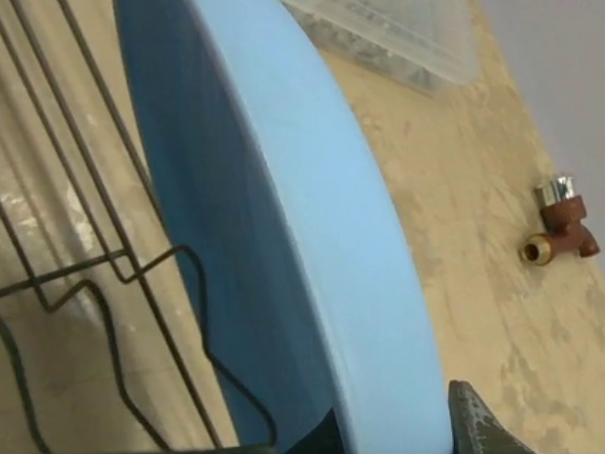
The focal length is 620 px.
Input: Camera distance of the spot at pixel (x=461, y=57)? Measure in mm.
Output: 472 mm
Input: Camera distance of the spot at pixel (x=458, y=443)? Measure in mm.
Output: 89 mm
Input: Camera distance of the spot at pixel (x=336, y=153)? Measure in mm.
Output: 88 mm
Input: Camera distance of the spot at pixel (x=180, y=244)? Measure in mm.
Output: 228 mm
